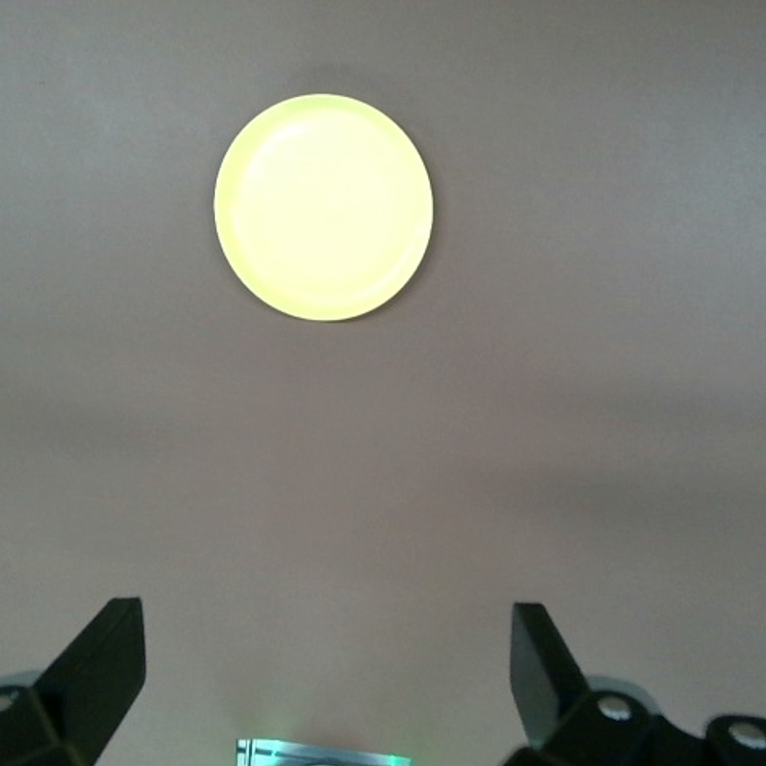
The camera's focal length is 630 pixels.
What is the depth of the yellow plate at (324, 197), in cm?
52.2
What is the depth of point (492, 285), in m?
0.556
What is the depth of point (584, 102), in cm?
51.5
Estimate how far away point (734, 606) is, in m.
0.623
